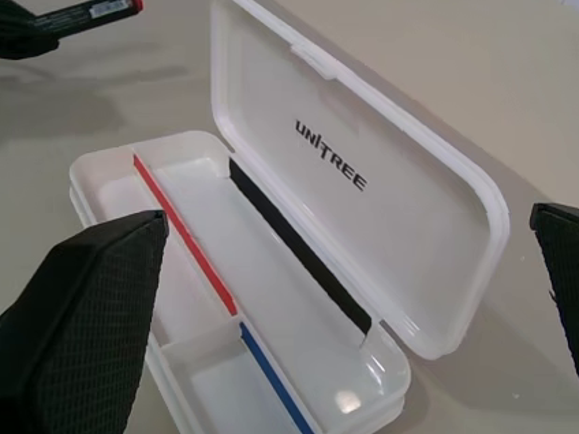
Tell me if the point at x=89, y=292 is beyond 30 mm from the camera. yes
The point at x=226, y=281 nearer to the lens than the point at x=419, y=423? no
What's the camera's distance to the point at x=59, y=131? 346 mm
